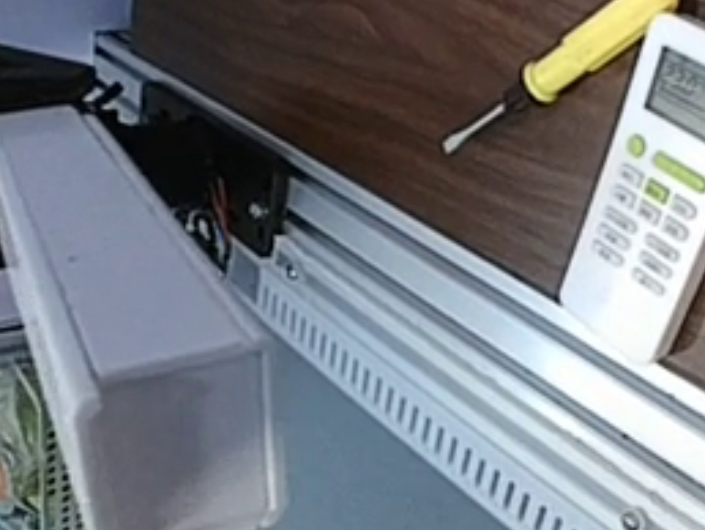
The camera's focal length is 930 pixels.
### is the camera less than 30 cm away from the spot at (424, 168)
No

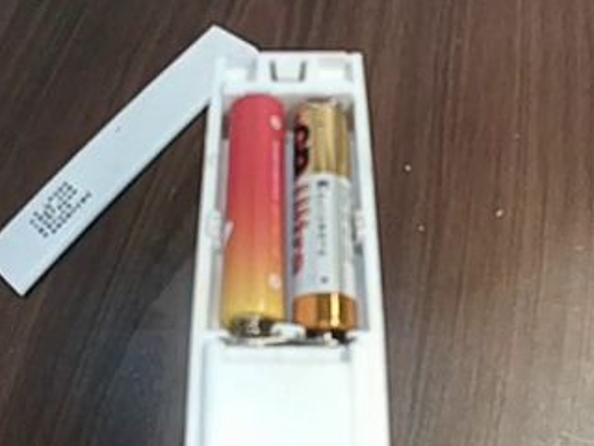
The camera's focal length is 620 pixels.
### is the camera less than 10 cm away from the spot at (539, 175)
No

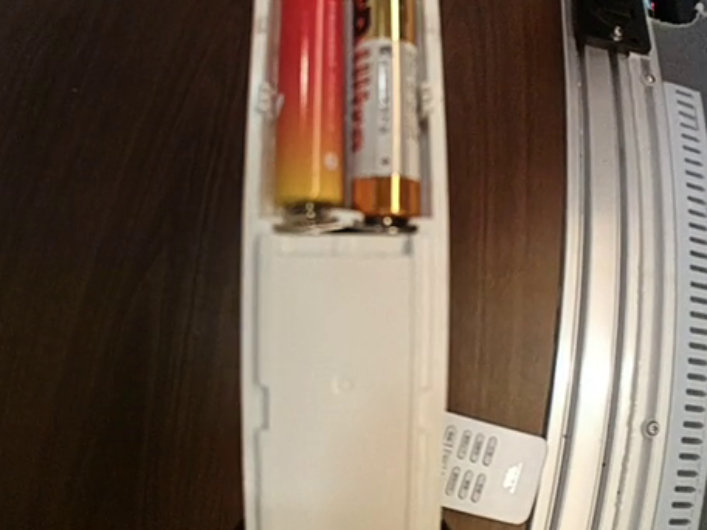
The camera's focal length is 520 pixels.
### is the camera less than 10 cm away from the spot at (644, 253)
No

